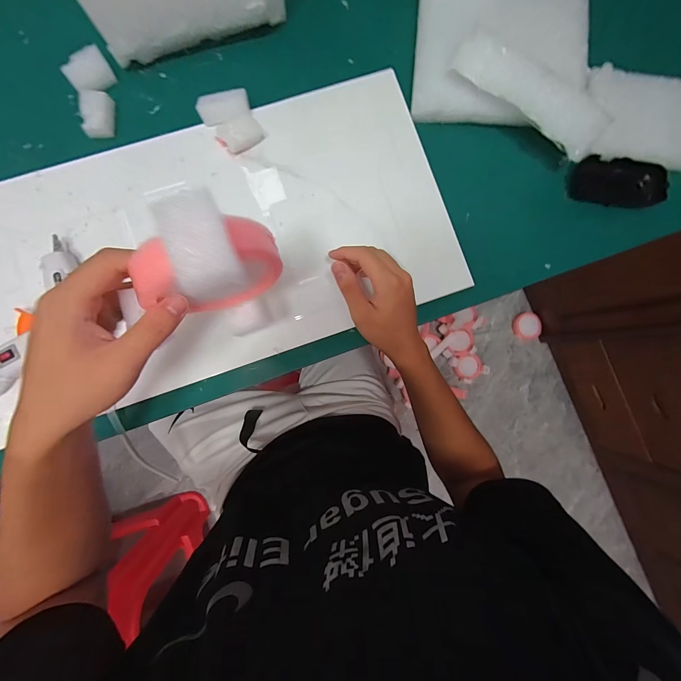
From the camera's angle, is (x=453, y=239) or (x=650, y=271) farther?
(x=650, y=271)

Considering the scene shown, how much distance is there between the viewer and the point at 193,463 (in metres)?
0.517

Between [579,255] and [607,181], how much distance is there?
0.105m

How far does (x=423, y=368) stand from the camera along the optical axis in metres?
0.344

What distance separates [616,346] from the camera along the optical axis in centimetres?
94.6

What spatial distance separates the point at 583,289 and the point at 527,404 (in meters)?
0.455

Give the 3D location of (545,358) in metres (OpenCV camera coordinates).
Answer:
(0.799, 0.069, 1.200)

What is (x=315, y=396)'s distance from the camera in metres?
0.553

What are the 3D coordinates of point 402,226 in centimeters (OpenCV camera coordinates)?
(7.8, -14.4, 38.9)

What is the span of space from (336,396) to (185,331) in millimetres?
278

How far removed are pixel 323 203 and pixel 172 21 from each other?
0.264 meters

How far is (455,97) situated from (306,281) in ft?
0.971

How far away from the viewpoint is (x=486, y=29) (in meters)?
0.353

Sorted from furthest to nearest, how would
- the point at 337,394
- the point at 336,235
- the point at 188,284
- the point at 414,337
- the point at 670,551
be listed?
1. the point at 670,551
2. the point at 337,394
3. the point at 336,235
4. the point at 414,337
5. the point at 188,284

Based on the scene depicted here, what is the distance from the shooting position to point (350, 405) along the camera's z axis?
1.750 feet

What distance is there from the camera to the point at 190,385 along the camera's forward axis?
0.365 metres

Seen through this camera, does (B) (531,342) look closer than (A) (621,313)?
No

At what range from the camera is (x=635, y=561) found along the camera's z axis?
43.29 inches

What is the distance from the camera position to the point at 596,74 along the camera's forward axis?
16.03 inches

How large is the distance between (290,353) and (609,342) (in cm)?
107.6

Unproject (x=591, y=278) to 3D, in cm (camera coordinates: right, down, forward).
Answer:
(81.3, -20.2, 99.8)

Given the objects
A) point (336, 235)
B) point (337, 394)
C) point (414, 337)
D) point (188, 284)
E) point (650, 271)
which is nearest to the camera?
point (188, 284)

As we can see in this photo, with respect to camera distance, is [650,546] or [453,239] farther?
[650,546]
